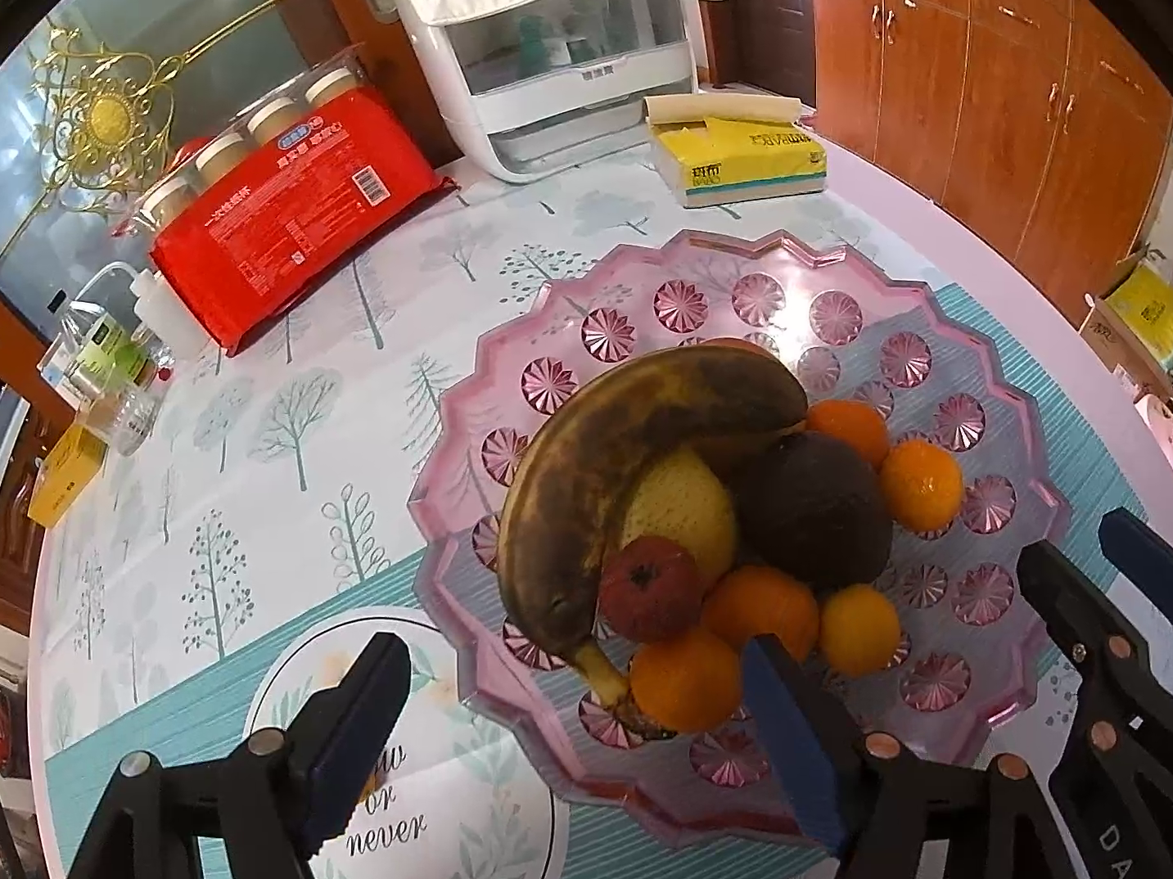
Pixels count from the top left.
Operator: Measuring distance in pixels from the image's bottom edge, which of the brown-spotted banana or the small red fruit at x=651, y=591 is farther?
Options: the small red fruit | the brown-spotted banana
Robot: the brown-spotted banana
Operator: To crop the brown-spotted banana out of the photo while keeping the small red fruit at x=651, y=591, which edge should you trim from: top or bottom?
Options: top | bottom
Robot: top
